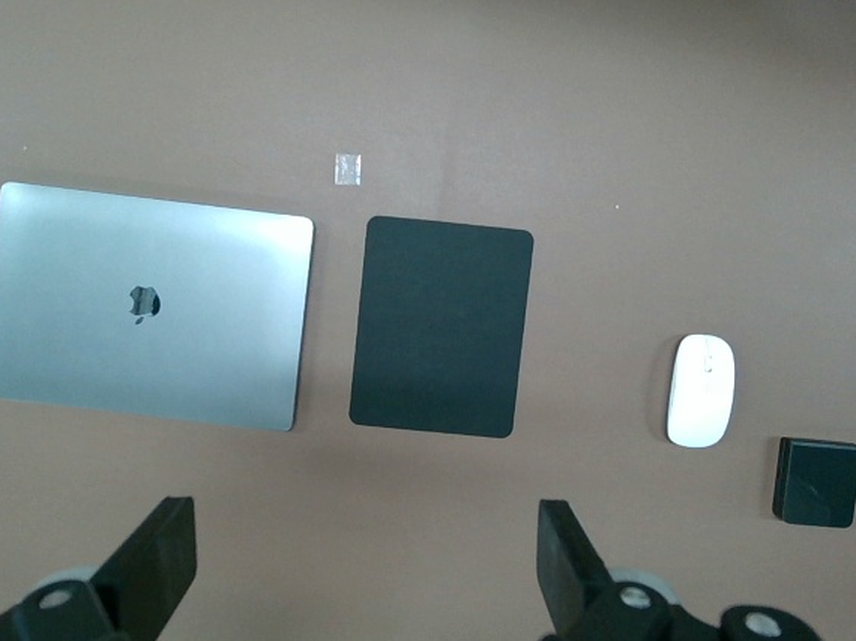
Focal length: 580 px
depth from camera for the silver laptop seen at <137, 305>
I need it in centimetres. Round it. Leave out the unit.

56

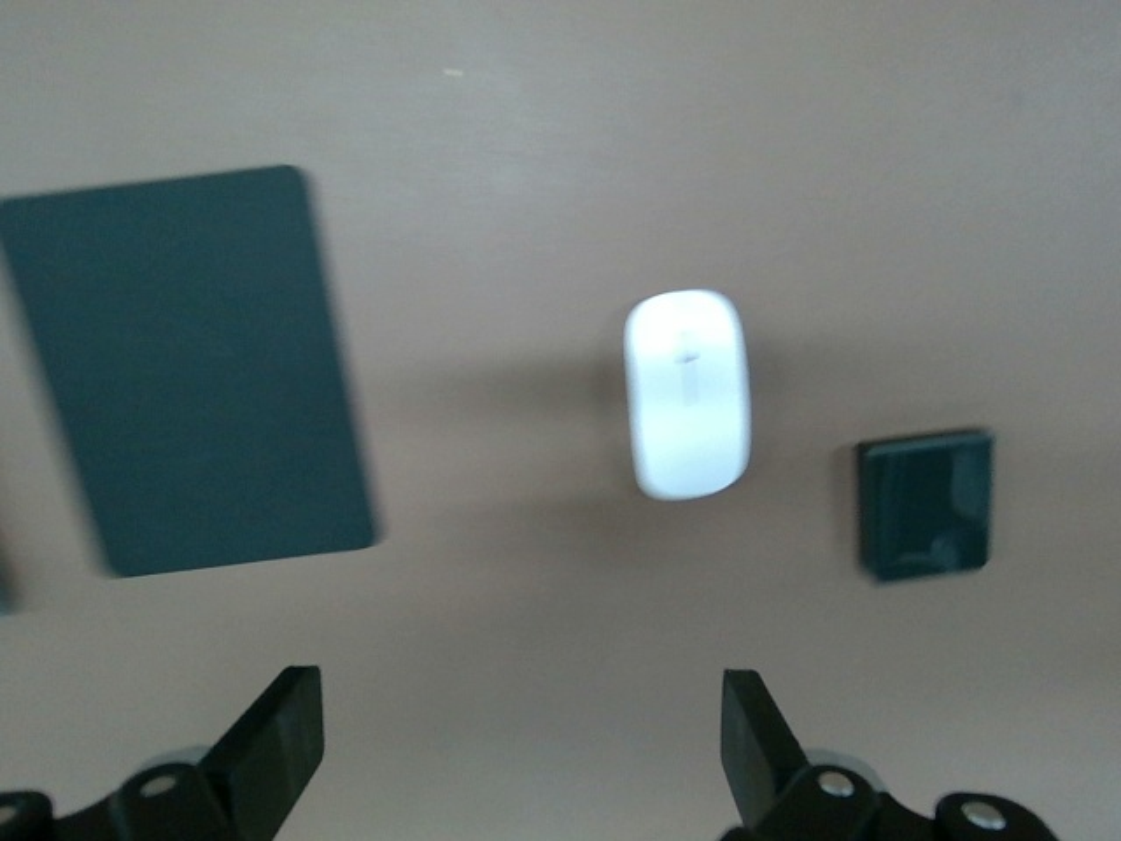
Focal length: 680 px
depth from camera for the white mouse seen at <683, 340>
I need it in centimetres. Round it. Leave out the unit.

35

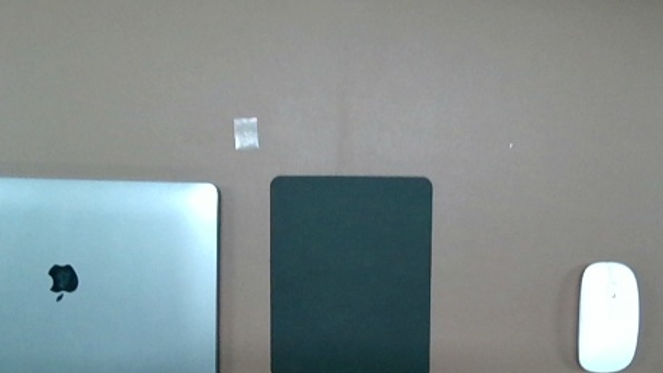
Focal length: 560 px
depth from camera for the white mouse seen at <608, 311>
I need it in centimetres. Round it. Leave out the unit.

56

